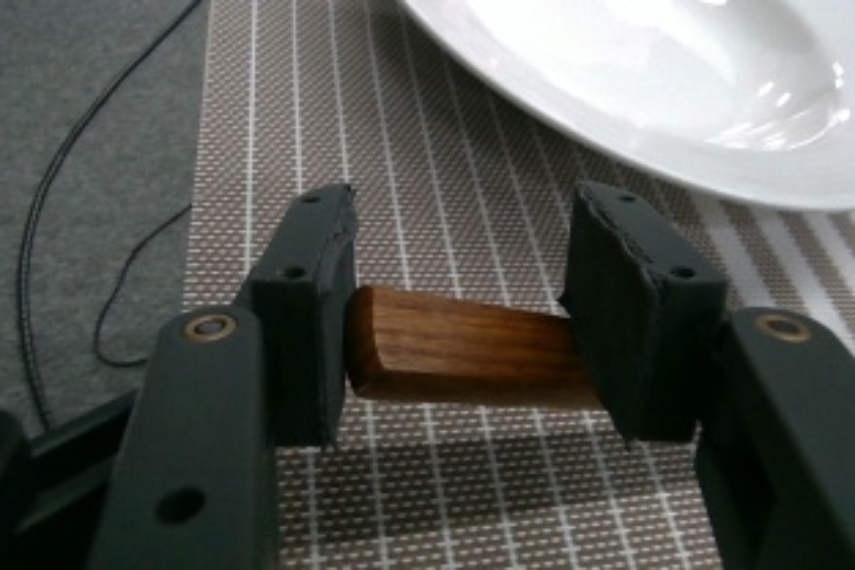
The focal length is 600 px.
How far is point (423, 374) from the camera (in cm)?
8.8
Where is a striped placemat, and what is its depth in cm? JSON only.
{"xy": [456, 486], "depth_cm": 12.2}
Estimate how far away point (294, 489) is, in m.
0.11
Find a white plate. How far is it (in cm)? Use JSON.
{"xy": [661, 28], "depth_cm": 24.6}
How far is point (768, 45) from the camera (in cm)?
24.1
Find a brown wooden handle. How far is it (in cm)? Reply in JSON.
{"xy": [439, 349], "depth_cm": 9.2}
